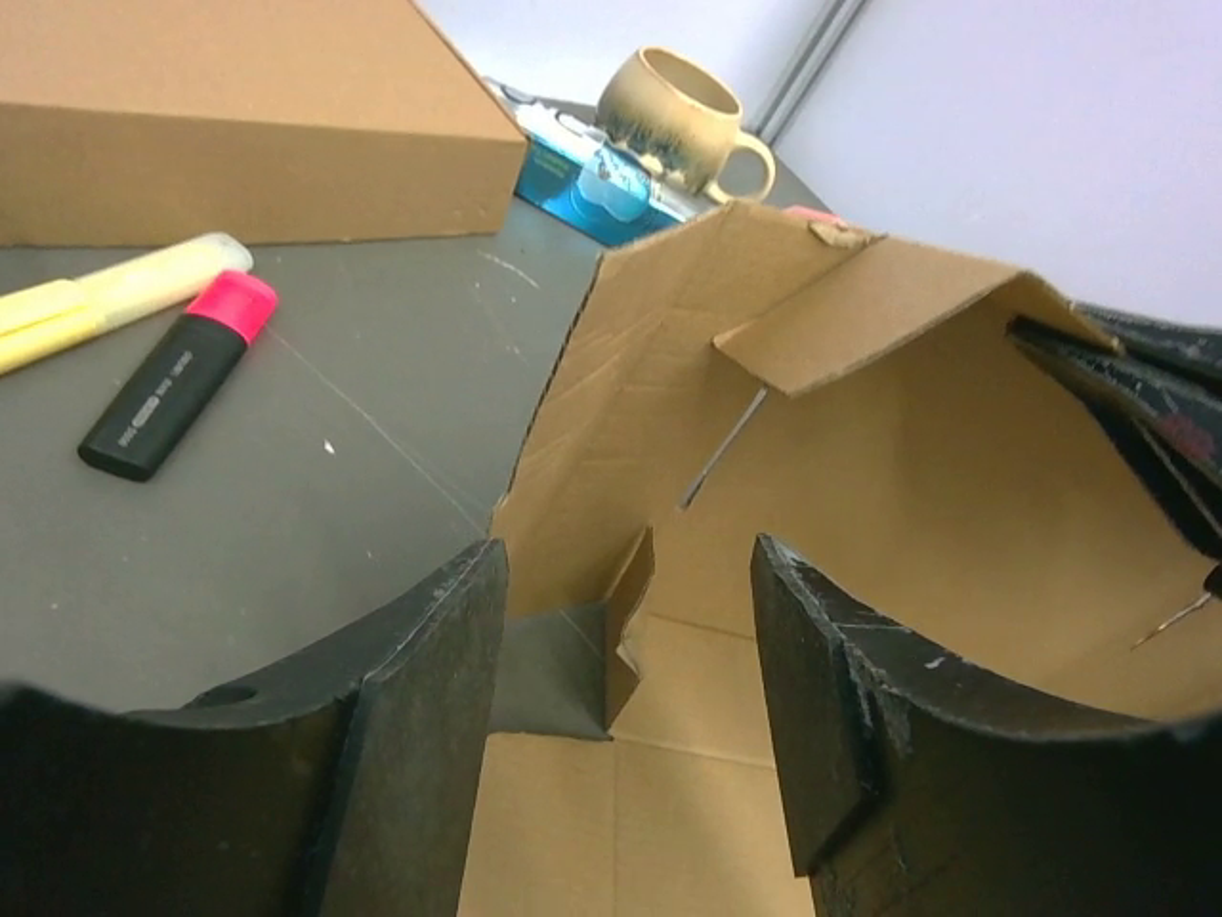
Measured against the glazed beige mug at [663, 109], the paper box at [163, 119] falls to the left in the image.
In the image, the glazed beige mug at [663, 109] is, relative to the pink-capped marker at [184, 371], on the right.
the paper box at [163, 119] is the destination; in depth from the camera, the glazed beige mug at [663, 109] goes closer
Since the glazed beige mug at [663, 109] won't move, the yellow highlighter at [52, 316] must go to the right in the image to meet it.
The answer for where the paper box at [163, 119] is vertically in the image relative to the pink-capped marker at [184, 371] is up.
